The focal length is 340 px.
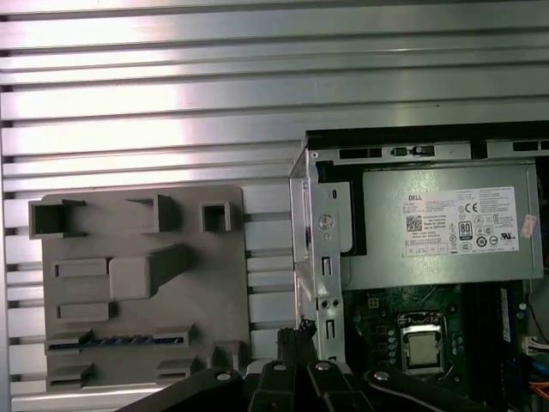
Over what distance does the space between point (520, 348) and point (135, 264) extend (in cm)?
37.8

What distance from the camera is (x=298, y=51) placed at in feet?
1.25

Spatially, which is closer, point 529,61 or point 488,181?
point 488,181

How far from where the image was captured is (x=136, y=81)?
37.6 centimetres

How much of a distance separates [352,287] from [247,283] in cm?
17.5

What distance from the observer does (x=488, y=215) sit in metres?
0.22

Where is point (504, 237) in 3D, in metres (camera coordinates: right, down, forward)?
(0.152, 0.018, 0.221)

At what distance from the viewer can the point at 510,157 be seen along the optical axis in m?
0.21

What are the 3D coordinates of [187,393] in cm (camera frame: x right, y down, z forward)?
(-2.5, 5.2, 9.6)

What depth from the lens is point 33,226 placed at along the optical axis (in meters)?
0.33

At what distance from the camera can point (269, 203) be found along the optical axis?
1.232 ft

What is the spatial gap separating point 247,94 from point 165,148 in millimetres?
109

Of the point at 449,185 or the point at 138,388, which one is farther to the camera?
the point at 138,388

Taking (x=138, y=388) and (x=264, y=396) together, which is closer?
(x=264, y=396)

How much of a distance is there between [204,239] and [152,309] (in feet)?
0.30

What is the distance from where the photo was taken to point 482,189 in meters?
0.22

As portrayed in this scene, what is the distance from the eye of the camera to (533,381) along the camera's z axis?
335mm
